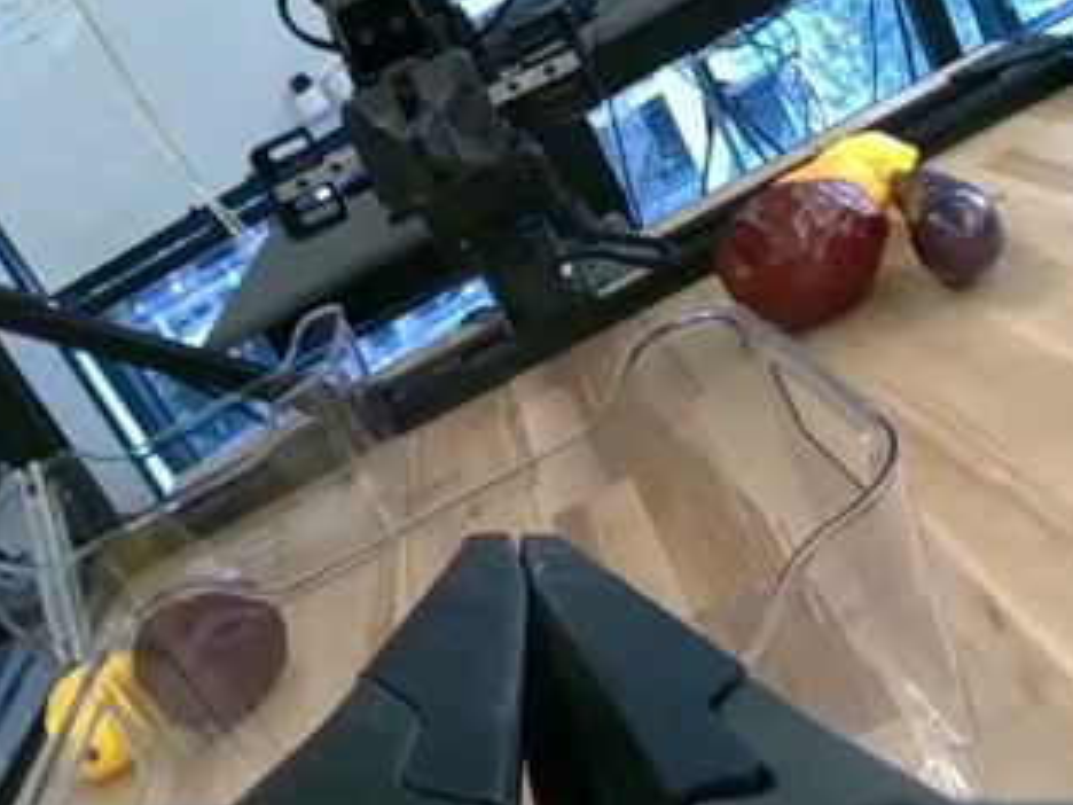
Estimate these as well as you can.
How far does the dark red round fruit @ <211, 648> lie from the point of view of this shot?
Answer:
522mm
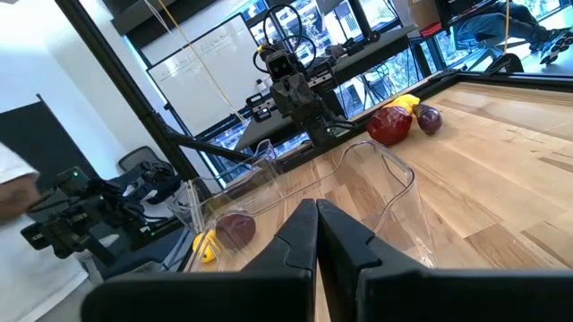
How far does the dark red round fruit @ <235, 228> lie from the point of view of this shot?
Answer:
522mm
